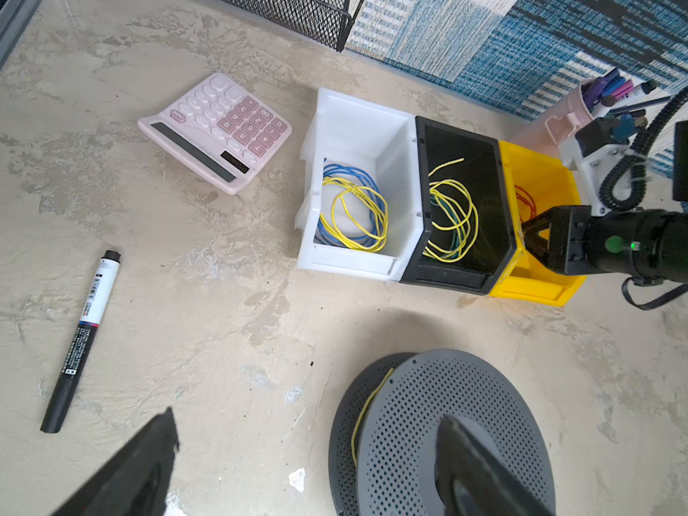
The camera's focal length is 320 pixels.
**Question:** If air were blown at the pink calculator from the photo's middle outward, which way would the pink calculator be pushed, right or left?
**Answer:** left

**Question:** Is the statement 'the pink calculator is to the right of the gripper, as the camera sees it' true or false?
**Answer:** false

